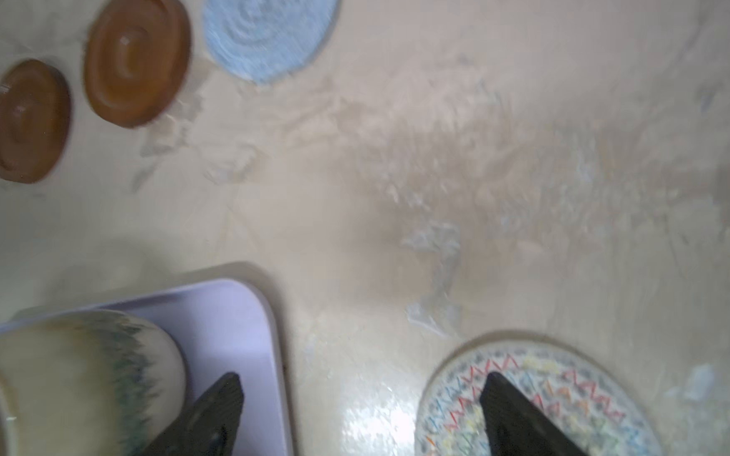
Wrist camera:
Which of these is closer to the viewer: the point at (657, 198) or the brown wooden coasters near (138, 57)? Tell me briefly.
It's the point at (657, 198).
What's the camera's distance to the whitish coaster near (447, 418)? Use mm. Roughly is fine. Tell me briefly.
The whitish coaster near (447, 418) sits about 149 millimetres away.
Estimate the distance from the camera to the tray near (234, 316). Use mm. Roughly is fine. Tell me briefly.
188 millimetres or so.
How far is it from the brown wooden coasters near (138, 57) over to the tray near (234, 316)? Use mm. Roughly is fine. Tell me briefly.
Close to 214 millimetres.
camera to the point at (615, 452) distance pls
Use mm. Roughly is fine. Tell me briefly.
129 millimetres from the camera.
Can you tell how far the point at (395, 322) is from the camera? Use mm. Roughly is fine. Tell me briefly.
About 161 millimetres from the camera.
I need to know: is the point at (592, 423) over 80 millimetres from the camera? Write 1 for yes and 0 for no.
1
How far away does the point at (675, 435) sit from the point where this was shot? Use mm. Roughly is fine. Tell me briefly.
I'd say 124 millimetres.
